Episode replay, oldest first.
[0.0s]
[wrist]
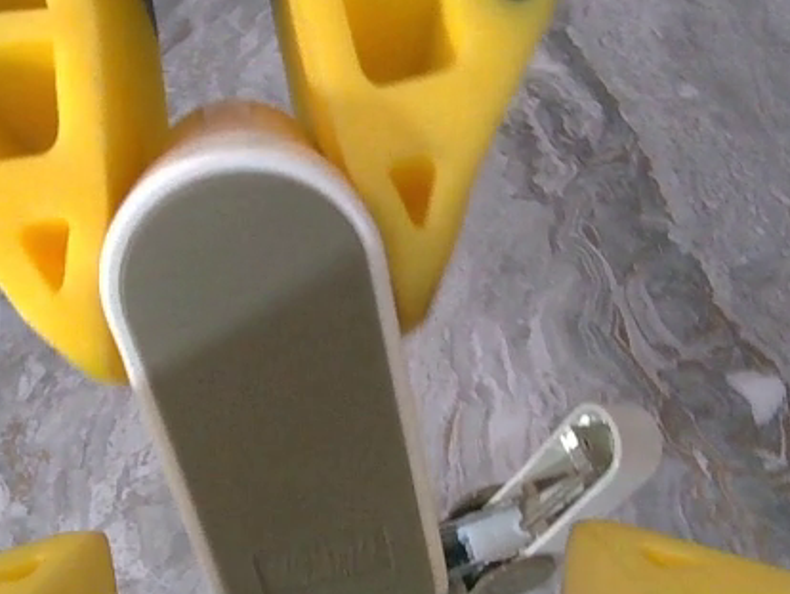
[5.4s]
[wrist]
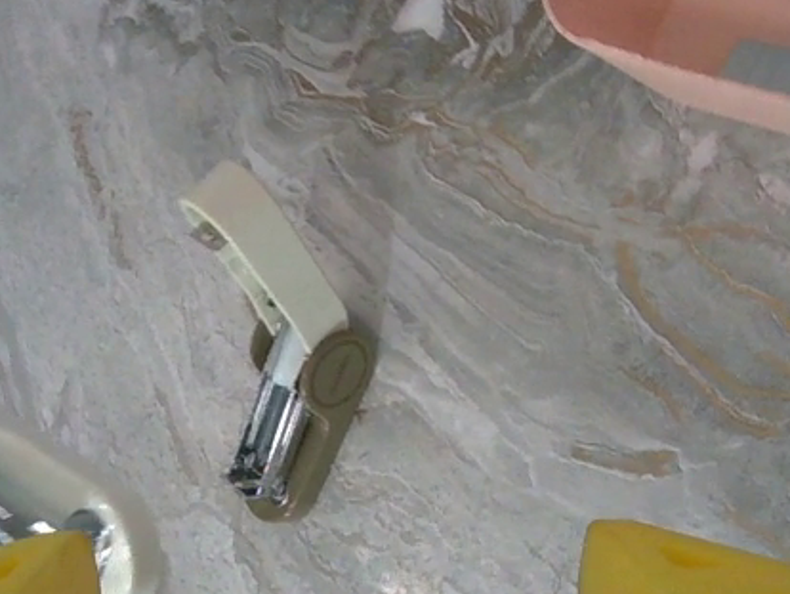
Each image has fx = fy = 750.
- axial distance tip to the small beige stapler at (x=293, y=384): 4.3 in.
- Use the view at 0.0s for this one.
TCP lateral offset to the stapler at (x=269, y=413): Left by 0.3 in.
